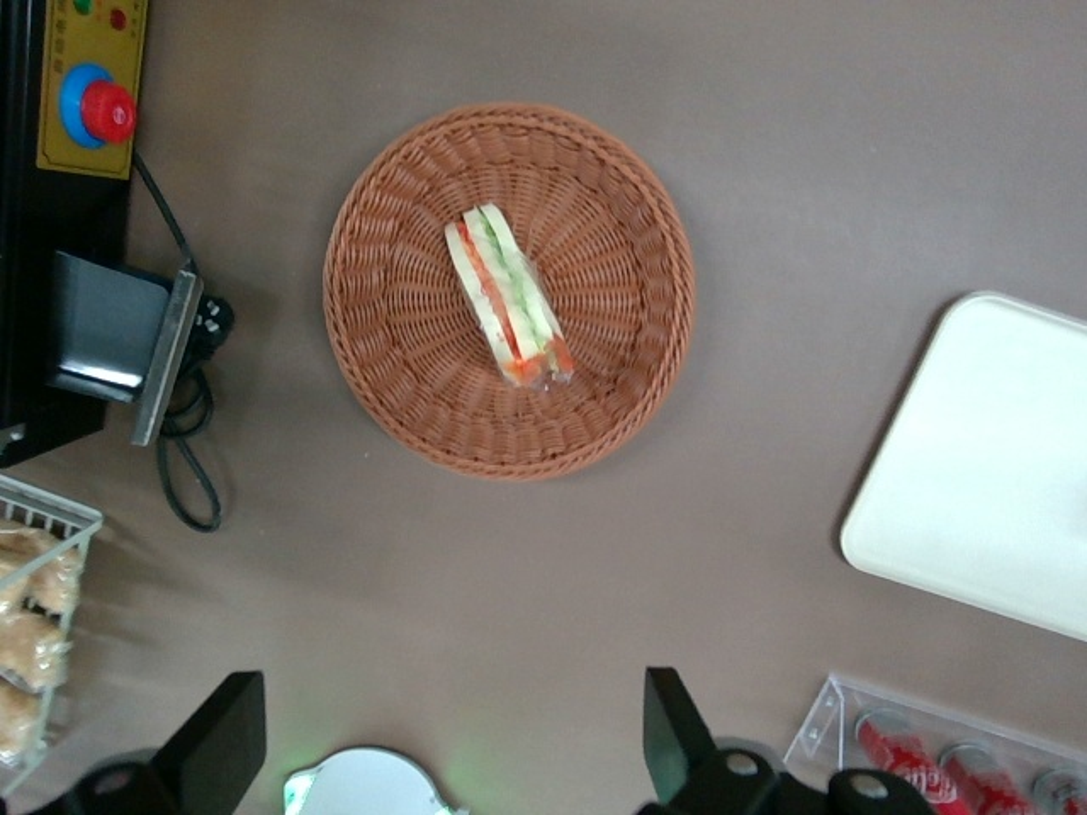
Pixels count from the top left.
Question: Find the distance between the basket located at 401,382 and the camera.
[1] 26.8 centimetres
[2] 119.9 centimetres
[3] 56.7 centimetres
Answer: [3]

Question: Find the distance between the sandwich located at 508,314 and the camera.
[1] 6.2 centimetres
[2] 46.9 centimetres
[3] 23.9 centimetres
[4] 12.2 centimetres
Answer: [2]

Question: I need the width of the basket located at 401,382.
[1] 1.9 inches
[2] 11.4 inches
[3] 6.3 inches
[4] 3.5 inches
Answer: [2]

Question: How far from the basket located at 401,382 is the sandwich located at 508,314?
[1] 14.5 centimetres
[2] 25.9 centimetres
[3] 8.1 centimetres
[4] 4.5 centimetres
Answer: [1]

